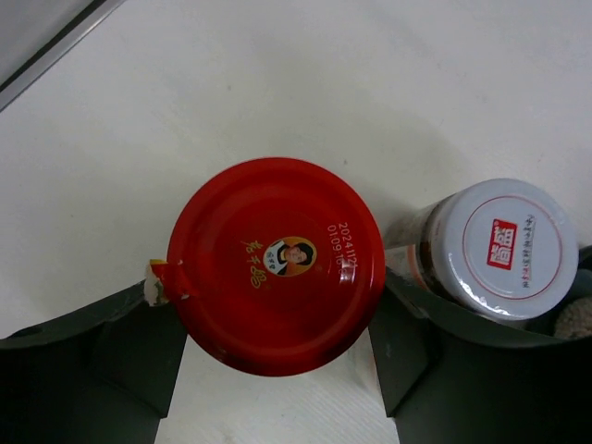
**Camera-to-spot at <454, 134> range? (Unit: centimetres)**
26.2

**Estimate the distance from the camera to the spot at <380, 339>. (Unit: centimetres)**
12.2

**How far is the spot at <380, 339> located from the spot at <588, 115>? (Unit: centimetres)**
27.3

